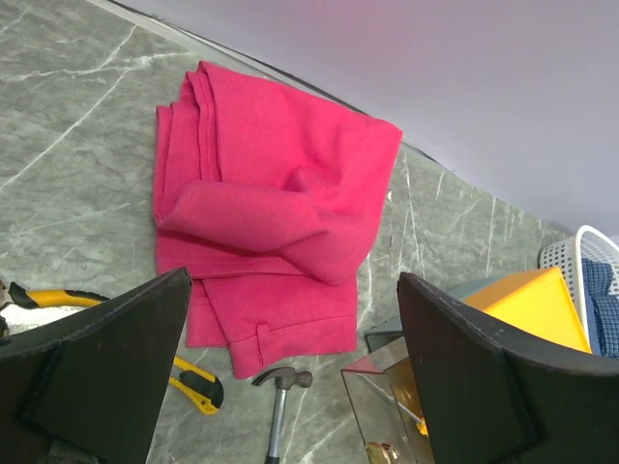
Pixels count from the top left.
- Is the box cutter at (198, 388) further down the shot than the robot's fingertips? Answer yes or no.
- Yes.
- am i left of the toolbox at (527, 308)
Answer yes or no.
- Yes.
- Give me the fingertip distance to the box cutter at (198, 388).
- The box cutter at (198, 388) sits 260 millimeters from the gripper's fingertips.
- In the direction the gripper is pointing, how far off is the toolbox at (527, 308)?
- The forward distance from the fingertips along the tool axis to the toolbox at (527, 308) is 134 millimeters.
